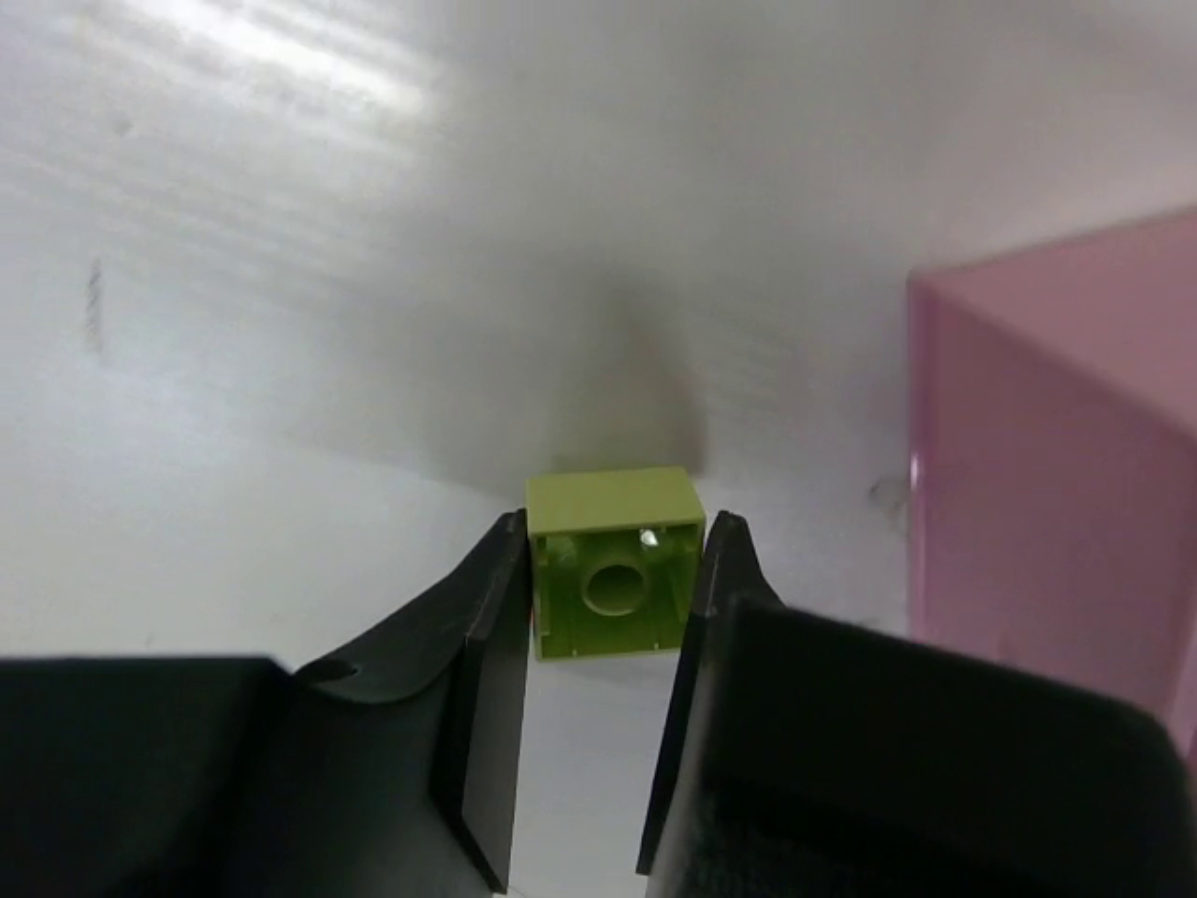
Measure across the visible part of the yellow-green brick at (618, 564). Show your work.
True size ≈ 3.5 cm
Edges: (613, 472), (624, 653)
Size in the image = √((624 − 613)² + (653 − 472)²) = 181 px
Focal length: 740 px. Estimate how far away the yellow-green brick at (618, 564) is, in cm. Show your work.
Depth = focal length × true size / size in the image = 740 × 3.5 / 181 = 14.3 cm
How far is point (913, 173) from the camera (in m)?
0.135
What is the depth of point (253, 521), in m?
0.155
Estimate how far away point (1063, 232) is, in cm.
14.4
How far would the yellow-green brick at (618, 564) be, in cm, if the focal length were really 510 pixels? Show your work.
Depth = focal length × true size / size in the image = 510 × 3.5 / 181 = 9.9 cm
